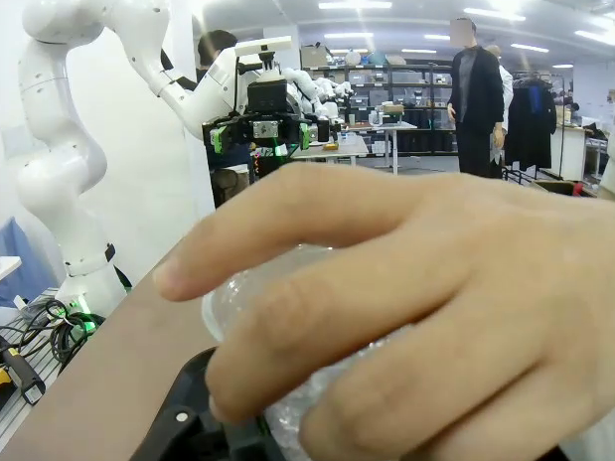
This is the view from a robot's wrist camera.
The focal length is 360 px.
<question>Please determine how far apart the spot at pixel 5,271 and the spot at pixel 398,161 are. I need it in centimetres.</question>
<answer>565.3 cm.</answer>
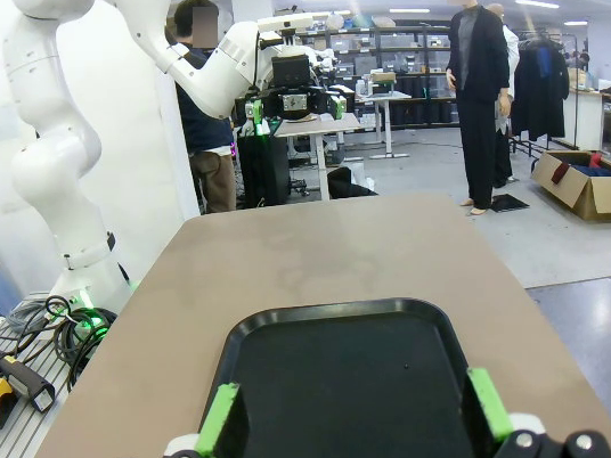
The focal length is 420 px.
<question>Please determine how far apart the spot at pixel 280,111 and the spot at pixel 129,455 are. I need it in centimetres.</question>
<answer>44.5 cm.</answer>
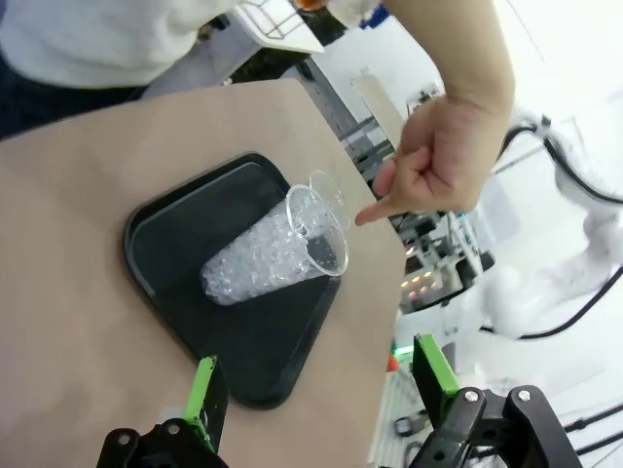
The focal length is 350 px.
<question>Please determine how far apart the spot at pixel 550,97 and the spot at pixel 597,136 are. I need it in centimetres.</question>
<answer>80.1 cm.</answer>
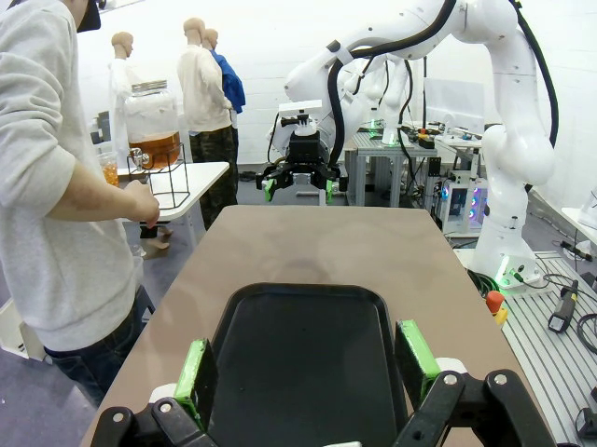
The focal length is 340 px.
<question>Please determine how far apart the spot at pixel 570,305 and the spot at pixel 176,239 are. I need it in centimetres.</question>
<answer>258.0 cm.</answer>
